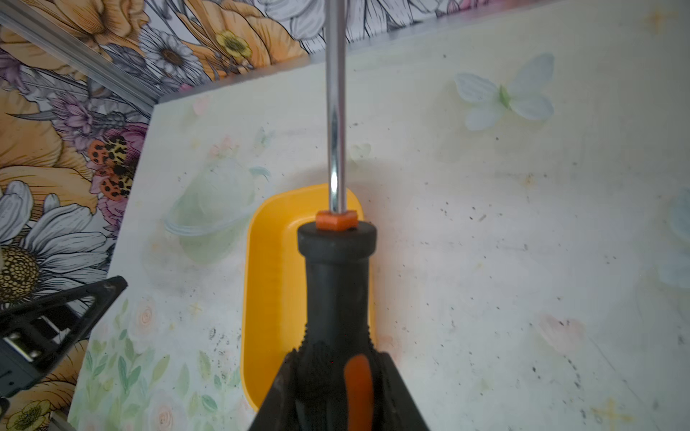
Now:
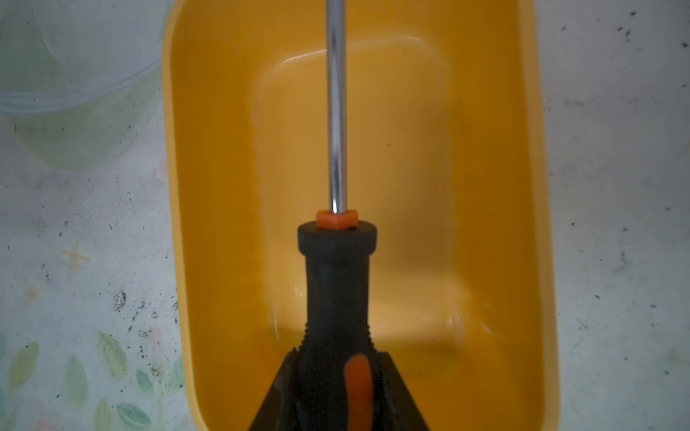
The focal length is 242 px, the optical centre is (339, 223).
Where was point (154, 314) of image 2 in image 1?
[227, 342]
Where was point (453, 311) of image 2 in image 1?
hidden
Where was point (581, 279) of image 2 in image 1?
[433, 335]
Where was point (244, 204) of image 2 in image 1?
[274, 286]
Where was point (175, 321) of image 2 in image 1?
[236, 347]
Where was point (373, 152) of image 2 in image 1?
hidden
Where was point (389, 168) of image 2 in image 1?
hidden
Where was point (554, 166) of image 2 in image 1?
[416, 273]
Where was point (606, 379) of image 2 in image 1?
[451, 396]
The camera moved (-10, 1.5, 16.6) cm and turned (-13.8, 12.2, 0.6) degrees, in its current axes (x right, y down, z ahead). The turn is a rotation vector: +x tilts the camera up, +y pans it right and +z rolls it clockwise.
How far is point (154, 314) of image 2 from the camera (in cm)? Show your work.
Same point in image 1: (227, 342)
Lens distortion: small, but non-square pixels can throw off triangulation
Estimated depth ~ 20.3 cm
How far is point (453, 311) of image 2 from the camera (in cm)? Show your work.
Same point in image 1: hidden, so can't triangulate
Estimated depth ~ 15.7 cm
